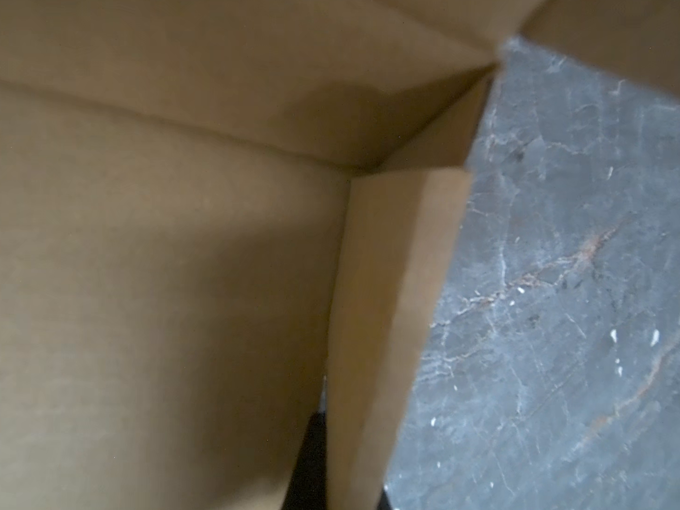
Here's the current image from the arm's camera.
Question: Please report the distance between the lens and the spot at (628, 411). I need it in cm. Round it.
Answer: It's 20cm away.

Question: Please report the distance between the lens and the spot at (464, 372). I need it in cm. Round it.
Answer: It's 14cm away.

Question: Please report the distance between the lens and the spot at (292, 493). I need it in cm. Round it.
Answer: It's 6cm away.

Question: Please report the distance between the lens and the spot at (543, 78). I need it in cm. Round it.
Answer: It's 13cm away.

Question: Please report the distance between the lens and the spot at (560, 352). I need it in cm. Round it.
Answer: It's 16cm away.

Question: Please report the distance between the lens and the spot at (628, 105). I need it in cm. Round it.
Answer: It's 16cm away.

